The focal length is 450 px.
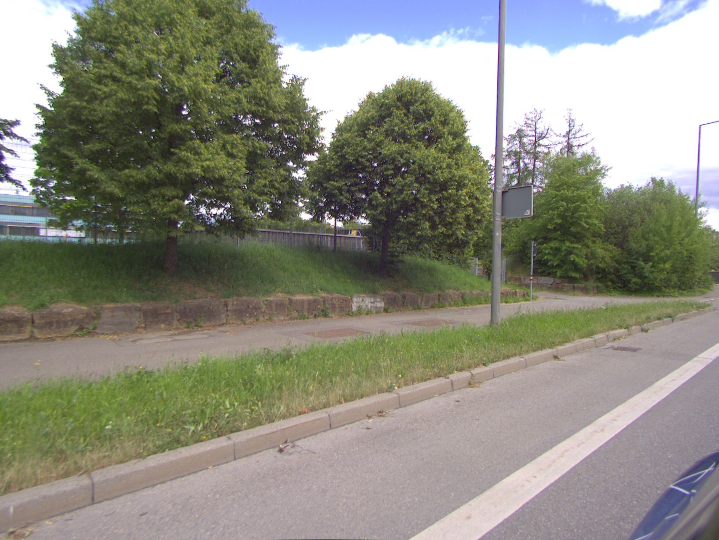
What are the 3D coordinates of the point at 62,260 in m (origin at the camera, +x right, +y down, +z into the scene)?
(-7.94, -0.25, 11.37)

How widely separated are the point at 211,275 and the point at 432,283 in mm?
10102

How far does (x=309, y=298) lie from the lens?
551 inches

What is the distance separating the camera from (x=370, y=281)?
17.5 metres

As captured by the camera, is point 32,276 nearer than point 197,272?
Yes

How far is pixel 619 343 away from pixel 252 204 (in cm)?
872

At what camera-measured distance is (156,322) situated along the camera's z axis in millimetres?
10725

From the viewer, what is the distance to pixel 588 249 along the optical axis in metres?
28.7

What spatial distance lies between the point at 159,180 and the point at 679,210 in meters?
30.0

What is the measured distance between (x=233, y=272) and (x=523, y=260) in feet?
80.9

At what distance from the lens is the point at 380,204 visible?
15.9 metres

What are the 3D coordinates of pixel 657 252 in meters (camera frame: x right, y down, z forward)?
(17.67, -1.01, 28.00)

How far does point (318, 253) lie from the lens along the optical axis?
18230 millimetres

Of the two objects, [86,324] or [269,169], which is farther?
[269,169]

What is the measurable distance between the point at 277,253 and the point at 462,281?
911 cm

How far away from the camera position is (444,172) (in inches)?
600

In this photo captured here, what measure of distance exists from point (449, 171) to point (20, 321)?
42.3 feet

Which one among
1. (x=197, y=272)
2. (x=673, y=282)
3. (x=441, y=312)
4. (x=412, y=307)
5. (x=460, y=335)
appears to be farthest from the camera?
(x=673, y=282)

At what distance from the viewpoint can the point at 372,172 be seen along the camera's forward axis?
643 inches

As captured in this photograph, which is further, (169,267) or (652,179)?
(652,179)

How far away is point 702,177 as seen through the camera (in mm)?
29877

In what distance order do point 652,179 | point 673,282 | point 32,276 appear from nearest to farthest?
point 32,276
point 673,282
point 652,179

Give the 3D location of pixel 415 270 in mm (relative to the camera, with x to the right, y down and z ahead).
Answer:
(2494, 32, 20386)
